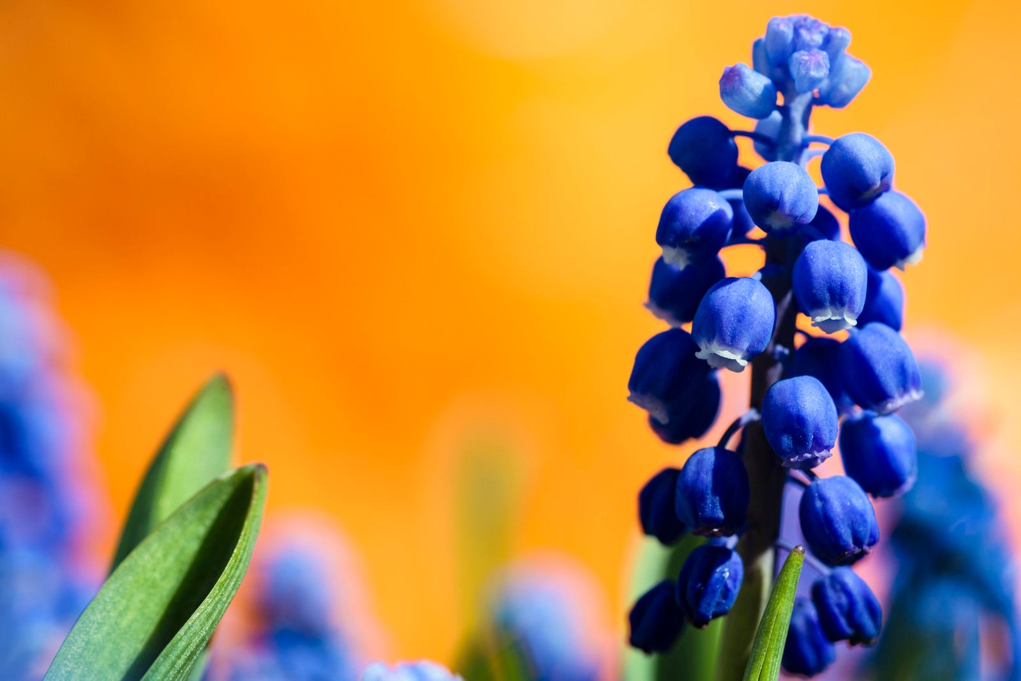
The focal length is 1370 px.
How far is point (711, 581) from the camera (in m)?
0.073
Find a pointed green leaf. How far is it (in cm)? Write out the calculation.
Pixel: (184, 462)
Edges: (110, 570), (229, 381)
Apparent size = sqrt((229 - 110)^2 + (570 - 381)^2) = 223 px
Physical size: about 1.4 cm
Distance from the camera = focal length * physical size / apparent size = 1370 * 1.4 / 223 = 8.6 cm
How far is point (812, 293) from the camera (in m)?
0.070
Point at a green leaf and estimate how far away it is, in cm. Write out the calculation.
Pixel: (170, 589)
Edges: (90, 679), (265, 473)
Apparent size = sqrt((265 - 90)^2 + (679 - 473)^2) = 270 px
Physical size: about 1.5 cm
Distance from the camera = focal length * physical size / apparent size = 1370 * 1.5 / 270 = 7.6 cm
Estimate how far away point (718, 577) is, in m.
0.073
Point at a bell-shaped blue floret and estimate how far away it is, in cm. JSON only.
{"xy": [799, 421], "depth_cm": 6.9}
